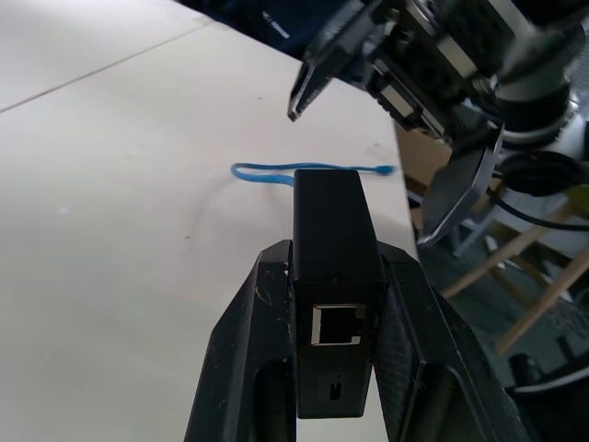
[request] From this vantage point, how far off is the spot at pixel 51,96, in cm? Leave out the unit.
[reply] 32.3
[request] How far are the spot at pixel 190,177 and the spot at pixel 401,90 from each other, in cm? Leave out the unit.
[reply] 20.5
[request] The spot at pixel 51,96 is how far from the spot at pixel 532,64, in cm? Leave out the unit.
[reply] 38.6
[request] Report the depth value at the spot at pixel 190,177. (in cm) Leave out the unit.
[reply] 31.2
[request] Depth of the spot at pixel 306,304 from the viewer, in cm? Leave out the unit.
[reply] 7.1
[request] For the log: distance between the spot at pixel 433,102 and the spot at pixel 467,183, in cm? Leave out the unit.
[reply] 3.9
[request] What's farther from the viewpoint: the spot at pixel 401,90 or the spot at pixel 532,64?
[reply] spot at pixel 532,64
